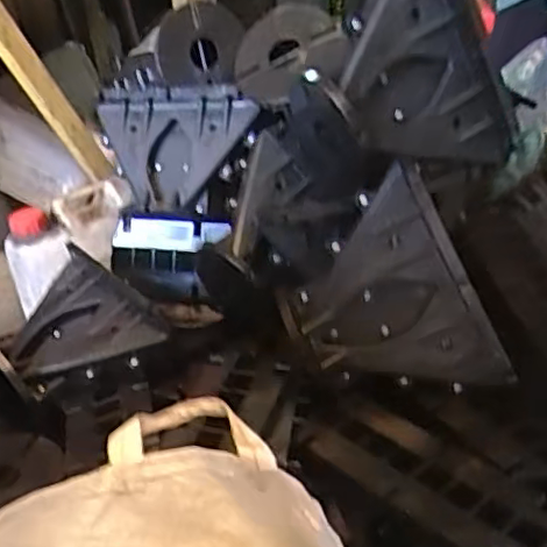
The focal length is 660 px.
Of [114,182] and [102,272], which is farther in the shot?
[114,182]

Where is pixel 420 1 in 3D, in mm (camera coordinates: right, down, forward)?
(130, -243, 654)

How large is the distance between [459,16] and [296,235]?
0.24 metres

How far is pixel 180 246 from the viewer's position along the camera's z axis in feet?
2.58

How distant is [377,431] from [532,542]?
15.9 centimetres

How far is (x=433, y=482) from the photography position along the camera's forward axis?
54.8cm

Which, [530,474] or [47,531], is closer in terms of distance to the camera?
[47,531]

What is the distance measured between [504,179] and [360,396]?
33.2 centimetres

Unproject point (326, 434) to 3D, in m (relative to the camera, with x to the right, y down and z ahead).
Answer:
(0.048, 0.147, 0.595)

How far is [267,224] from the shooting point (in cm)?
66.5

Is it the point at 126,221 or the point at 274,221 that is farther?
the point at 126,221

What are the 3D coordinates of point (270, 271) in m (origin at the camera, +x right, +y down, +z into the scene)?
(-0.004, 0.000, 0.696)

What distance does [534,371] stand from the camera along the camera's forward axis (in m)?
0.61

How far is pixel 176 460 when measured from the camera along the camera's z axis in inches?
18.48

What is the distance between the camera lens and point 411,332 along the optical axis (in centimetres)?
61.6

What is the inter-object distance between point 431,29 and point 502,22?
101.2 centimetres

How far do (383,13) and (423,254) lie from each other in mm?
224

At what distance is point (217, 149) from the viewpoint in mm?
831

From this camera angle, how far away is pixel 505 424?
598 millimetres

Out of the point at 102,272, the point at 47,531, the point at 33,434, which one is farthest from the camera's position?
the point at 102,272

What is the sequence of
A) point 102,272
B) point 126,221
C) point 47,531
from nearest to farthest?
point 47,531 < point 102,272 < point 126,221

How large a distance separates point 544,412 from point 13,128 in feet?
2.38

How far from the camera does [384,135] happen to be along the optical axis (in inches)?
26.09
